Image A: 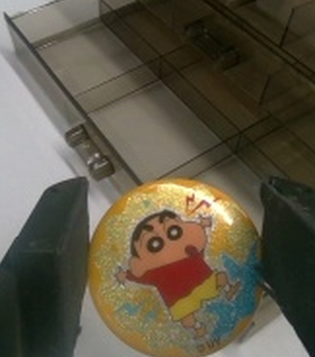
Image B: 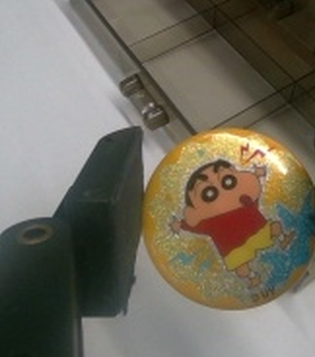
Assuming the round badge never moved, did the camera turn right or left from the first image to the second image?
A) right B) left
B

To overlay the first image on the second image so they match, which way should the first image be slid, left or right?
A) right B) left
A

